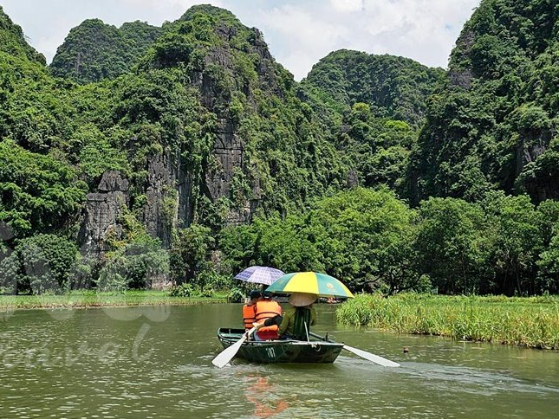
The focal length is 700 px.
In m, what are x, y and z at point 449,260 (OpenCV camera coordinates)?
(13.44, 4.03, 57.18)

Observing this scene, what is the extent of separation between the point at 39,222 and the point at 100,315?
85.4ft

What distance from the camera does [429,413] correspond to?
38.4 feet

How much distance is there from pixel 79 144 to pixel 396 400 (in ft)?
209

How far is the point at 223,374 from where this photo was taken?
15598 mm

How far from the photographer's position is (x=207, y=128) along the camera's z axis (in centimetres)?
7886

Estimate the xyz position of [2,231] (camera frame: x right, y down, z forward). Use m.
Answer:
(-23.46, 1.87, 57.99)

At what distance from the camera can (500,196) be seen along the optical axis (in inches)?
2755

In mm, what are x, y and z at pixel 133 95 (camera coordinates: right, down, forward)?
(-16037, -12561, 76553)

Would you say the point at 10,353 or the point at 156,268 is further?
the point at 156,268

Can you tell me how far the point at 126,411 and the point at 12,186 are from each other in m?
52.1

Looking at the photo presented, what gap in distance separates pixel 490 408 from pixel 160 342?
1306 cm

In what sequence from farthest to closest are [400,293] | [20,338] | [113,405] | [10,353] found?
[400,293], [20,338], [10,353], [113,405]

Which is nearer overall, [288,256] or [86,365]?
[86,365]

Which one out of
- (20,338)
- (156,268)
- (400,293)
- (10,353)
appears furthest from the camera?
(156,268)

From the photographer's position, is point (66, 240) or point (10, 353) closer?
point (10, 353)

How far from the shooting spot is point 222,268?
71.1 meters

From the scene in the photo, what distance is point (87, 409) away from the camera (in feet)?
37.6

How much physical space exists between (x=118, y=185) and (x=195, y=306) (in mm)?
20787

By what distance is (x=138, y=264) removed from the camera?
199 feet

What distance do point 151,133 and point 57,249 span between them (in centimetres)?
2111

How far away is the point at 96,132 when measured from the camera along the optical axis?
74639mm

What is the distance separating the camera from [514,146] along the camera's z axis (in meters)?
78.5
